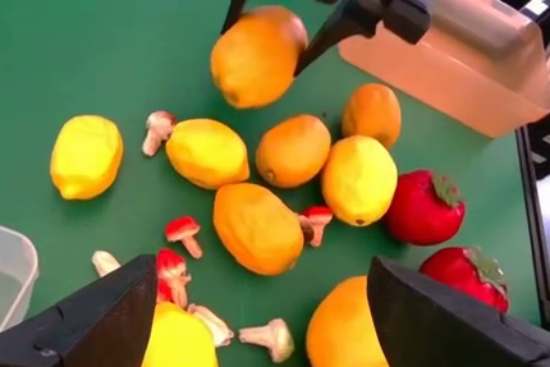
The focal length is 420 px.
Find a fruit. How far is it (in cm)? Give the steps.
Location: (255, 58)
Edges: (222, 93), (301, 19)
Size in the image = sqrt((301 - 222)**2 + (93 - 19)**2) = 108 px
Actual size ~ 8.7 cm
Depth = focal length * actual size / size in the image = 420 * 8.7 / 108 = 33.8 cm
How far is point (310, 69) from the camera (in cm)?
46.2
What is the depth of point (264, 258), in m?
0.295
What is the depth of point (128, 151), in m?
0.340
